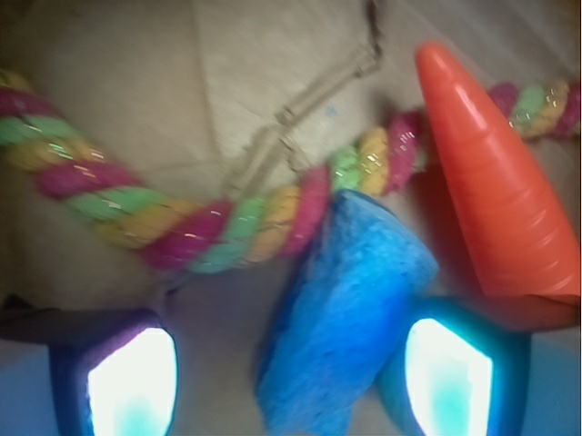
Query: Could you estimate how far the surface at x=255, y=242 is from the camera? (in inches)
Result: 3.0 in
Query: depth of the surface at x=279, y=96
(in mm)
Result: 89 mm
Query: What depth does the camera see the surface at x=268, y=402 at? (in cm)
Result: 8.0 cm
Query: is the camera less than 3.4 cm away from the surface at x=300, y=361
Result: no
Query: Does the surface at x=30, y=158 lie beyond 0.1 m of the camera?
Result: no
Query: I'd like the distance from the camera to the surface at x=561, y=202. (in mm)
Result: 100 mm
